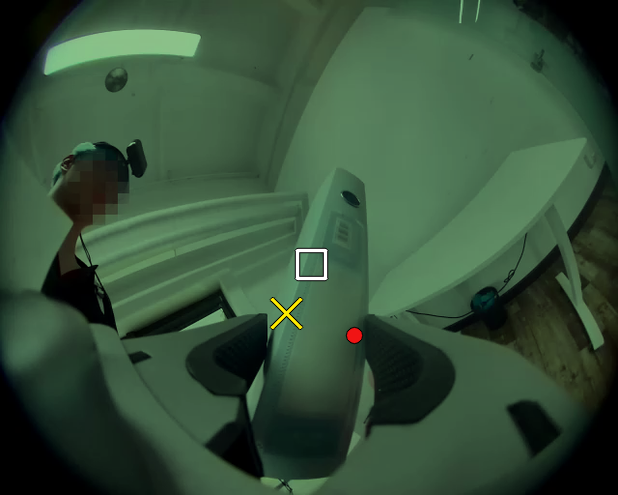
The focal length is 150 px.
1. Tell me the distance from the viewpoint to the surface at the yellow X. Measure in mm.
65 millimetres
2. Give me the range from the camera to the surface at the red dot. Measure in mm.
66 millimetres
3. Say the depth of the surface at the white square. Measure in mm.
80 millimetres
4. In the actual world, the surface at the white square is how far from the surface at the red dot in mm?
44 millimetres
